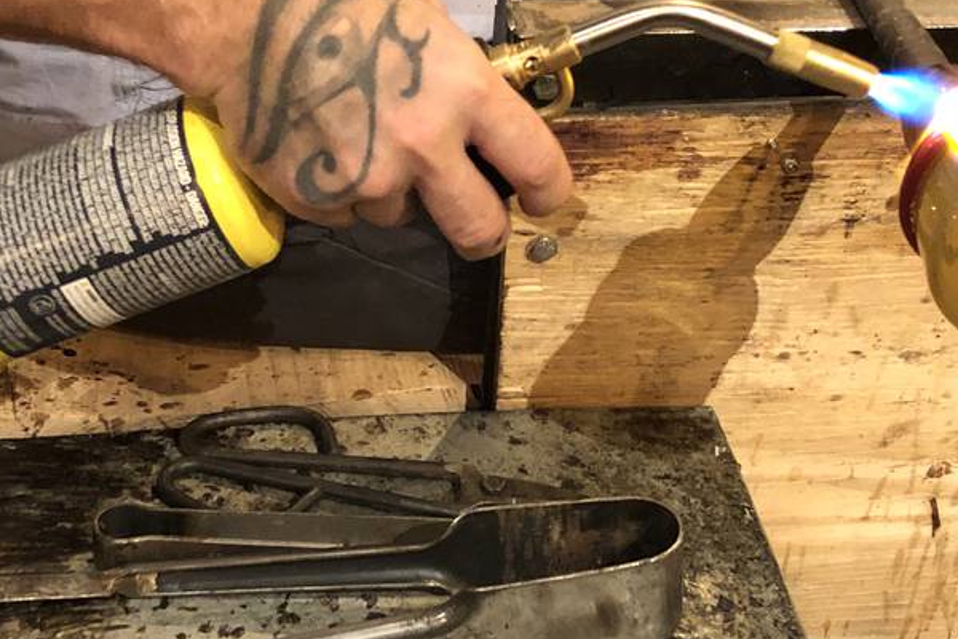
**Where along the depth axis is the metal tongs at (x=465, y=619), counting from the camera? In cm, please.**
It's 92.6cm away.

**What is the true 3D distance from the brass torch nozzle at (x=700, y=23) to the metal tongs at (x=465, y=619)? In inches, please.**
Looks like 9.9in.

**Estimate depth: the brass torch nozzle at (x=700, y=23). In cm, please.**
Estimated at 94.1cm.

